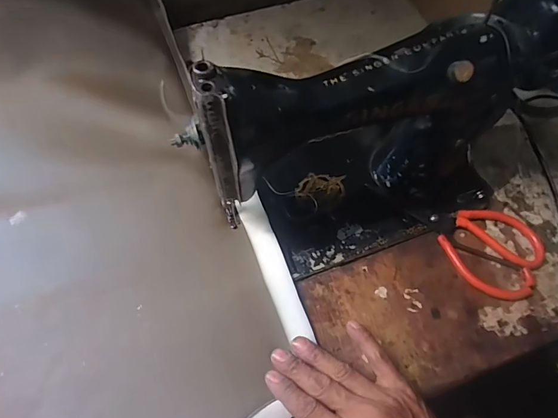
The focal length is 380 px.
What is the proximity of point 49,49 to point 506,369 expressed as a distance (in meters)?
1.115

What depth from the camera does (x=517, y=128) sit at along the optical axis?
482 mm

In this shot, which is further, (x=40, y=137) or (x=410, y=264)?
(x=40, y=137)

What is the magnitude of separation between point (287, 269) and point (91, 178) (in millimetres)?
251

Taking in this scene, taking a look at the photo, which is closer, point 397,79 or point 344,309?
point 397,79

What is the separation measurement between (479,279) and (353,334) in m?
0.155

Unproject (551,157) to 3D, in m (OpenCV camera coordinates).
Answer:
(0.336, -0.063, 0.463)

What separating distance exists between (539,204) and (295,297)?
311 mm

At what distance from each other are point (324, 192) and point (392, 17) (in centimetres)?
33.3

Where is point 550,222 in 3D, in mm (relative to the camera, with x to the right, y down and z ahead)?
(313, 16, 427)

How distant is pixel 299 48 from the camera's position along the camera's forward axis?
1.873 feet

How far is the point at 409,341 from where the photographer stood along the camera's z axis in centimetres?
36.5

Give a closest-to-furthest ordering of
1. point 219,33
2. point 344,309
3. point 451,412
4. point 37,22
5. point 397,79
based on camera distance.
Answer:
point 397,79 < point 344,309 < point 37,22 < point 219,33 < point 451,412

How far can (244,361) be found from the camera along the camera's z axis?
347 millimetres

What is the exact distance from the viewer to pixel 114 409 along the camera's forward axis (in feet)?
1.078

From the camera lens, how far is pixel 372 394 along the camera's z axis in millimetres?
307

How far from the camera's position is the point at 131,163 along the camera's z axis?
46.8 centimetres

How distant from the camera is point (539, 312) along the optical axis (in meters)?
0.376

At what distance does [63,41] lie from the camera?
1.691ft

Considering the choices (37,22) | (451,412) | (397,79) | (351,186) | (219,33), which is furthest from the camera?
(451,412)

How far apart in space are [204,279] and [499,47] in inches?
13.09

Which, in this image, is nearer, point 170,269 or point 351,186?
point 170,269

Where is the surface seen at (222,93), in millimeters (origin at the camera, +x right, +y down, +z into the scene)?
(-37, -77, 268)
